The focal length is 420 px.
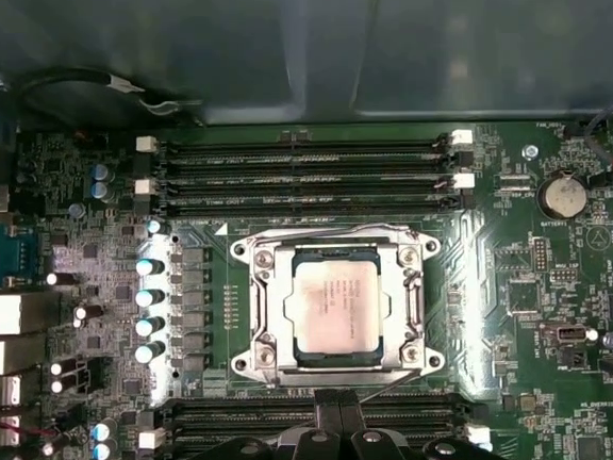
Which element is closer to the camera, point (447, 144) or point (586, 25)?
point (586, 25)

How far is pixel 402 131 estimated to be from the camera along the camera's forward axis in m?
0.212

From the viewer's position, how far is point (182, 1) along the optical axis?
0.123m

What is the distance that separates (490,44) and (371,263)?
4.00 inches

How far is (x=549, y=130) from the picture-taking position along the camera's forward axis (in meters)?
0.212

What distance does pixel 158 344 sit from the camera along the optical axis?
8.04 inches

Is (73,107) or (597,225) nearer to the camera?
(73,107)

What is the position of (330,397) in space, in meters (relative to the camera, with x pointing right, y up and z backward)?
(0.009, -0.059, -0.148)

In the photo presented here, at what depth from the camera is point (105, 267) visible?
0.209 meters

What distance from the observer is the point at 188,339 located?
0.651 ft

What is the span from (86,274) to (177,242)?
48mm

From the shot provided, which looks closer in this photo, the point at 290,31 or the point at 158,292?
the point at 290,31

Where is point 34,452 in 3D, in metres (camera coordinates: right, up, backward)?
(-0.130, -0.106, -0.198)

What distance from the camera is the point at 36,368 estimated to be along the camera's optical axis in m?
0.201

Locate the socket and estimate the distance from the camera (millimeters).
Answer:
(259,313), 203 millimeters

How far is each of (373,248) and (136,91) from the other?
0.125 m

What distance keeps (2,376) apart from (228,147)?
0.147 meters

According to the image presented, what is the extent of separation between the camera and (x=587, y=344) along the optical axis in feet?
0.662
